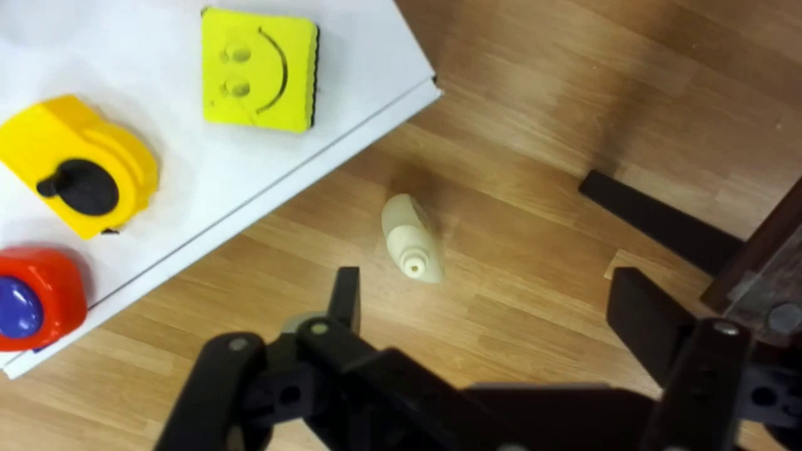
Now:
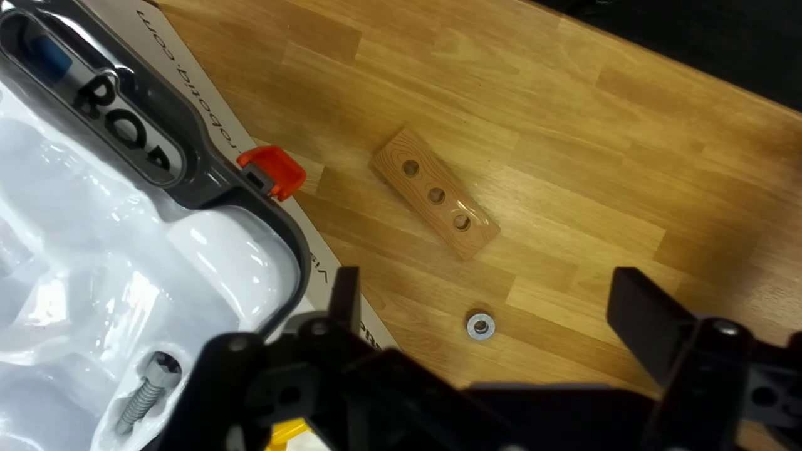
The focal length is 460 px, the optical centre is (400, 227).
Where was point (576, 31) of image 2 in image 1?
out of view
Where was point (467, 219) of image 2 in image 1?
out of view
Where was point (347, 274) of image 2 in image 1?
on the gripper
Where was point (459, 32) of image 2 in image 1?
out of view
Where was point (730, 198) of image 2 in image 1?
out of view
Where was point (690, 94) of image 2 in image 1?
out of view
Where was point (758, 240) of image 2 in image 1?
out of view
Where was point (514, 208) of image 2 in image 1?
out of view
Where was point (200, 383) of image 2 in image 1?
on the gripper
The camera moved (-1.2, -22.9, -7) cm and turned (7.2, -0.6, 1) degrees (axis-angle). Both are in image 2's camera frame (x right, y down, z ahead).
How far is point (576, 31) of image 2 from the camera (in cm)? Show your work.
Same point in image 1: out of view, so can't triangulate
Depth by eye ~ 35.0 cm
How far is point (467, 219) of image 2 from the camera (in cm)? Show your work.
Same point in image 1: out of view, so can't triangulate
Depth by eye ~ 37.9 cm
